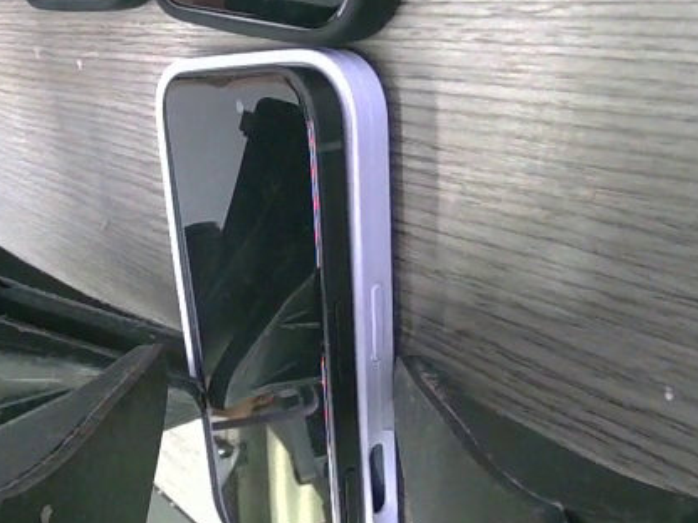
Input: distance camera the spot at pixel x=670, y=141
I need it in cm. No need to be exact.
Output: about 10 cm
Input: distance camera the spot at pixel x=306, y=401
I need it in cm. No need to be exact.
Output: about 16 cm
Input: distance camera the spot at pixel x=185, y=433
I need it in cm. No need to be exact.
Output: about 24 cm
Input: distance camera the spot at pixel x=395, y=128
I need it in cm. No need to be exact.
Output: about 14 cm
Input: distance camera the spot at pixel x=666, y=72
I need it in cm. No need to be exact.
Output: about 10 cm
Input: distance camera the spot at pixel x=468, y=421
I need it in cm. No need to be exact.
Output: about 10 cm
